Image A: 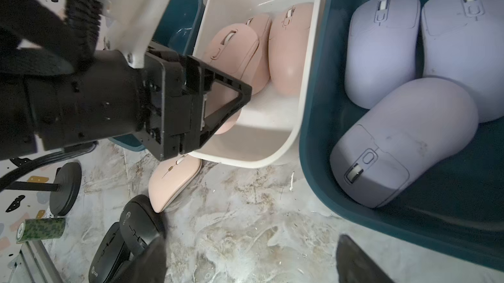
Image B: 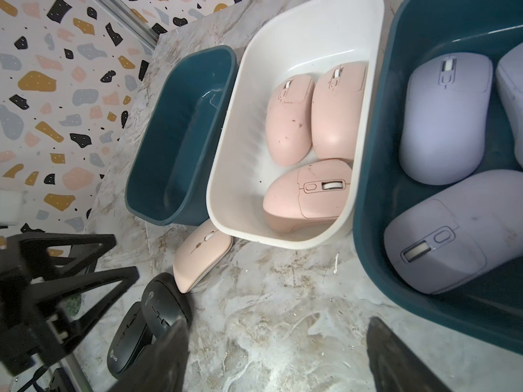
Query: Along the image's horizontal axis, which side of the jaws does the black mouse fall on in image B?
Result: Left
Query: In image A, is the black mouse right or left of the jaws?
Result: Left
